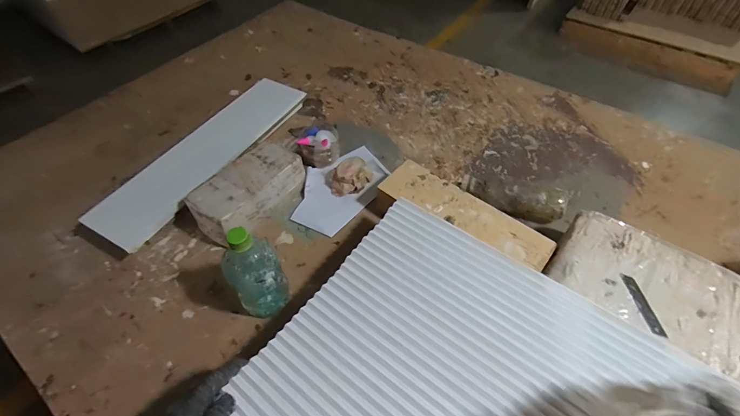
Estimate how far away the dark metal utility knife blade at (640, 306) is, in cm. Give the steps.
Edges: (624, 274), (661, 336)
Real size ≈ 11.0 cm
Size in pixels = sqrt((661 - 624)^2 + (336 - 274)^2) = 72 px
Focal length ≈ 350 px
Depth = focal length * real size / size in pixels = 350 * 11.0 / 72 = 53.5 cm
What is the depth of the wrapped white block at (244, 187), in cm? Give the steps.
Edges: (201, 231), (300, 157)
Real size ≈ 26.3 cm
Size in pixels = sqrt((300 - 201)^2 + (231 - 157)^2) = 124 px
Depth = focal length * real size / size in pixels = 350 * 26.3 / 124 = 74.2 cm
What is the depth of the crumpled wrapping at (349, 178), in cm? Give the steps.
Edges: (329, 187), (366, 163)
Real size ≈ 10.2 cm
Size in pixels = sqrt((366 - 329)^2 + (187 - 163)^2) = 44 px
Depth = focal length * real size / size in pixels = 350 * 10.2 / 44 = 81.1 cm
